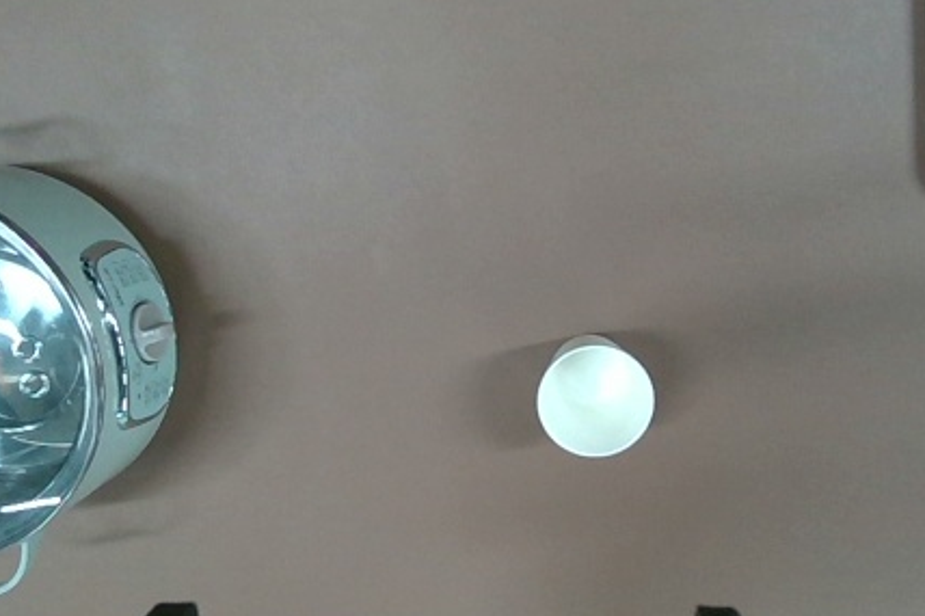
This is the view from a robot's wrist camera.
Q1. Let's figure out how wide the cup located at (x=595, y=396) is. (in inches)
A1. 3.0

Q2. Can you tell how far the cup located at (x=595, y=396) is from the camera in inches?
A2. 21.9

